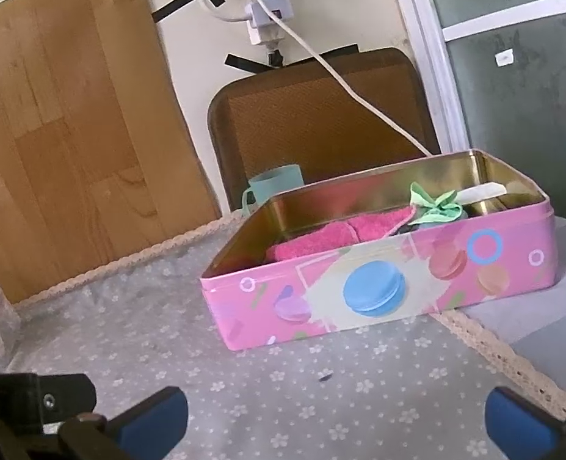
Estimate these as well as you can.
Input: distance from the spot at (248, 336) to the spot at (424, 110) in centimetres? Tell me briefly.
Output: About 53.8 cm.
Input: Need the camera-distance difference: the spot at (148, 98) minus the spot at (66, 449). Answer in centimetres. Tell me briefly.
Output: Estimated 56.9 cm.
Input: Taking depth into account, what's the distance between the spot at (66, 449) and the spot at (14, 26) in centimetres? Answer in a sentence.
Output: They're about 70.4 cm apart.
Input: Is distance camera to the spot at (511, 157) smaller than 100 cm? True or false?
Output: True.
